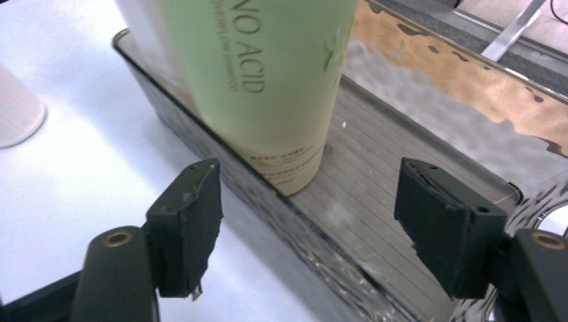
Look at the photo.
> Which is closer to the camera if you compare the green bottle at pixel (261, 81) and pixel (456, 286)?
Pixel (456, 286).
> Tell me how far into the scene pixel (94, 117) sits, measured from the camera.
24.8 centimetres.
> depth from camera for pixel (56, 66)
27.9 centimetres.
